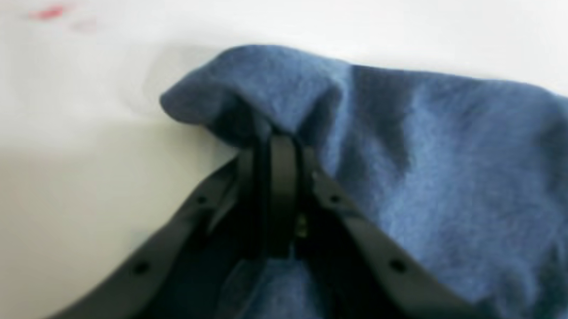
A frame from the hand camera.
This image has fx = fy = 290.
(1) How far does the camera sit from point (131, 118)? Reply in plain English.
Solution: Maybe 119 mm.
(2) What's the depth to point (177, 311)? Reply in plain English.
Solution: Approximately 65 mm.
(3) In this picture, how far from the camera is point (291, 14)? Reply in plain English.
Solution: I'd say 139 mm.
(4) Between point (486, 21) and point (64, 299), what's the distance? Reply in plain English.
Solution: approx 231 mm
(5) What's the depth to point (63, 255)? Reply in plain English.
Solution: About 106 mm from the camera.
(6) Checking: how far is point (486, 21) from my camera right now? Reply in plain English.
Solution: Looks like 155 mm.
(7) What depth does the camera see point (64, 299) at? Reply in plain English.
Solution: About 104 mm.
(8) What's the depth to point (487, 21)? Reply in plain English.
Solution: 155 mm, roughly.
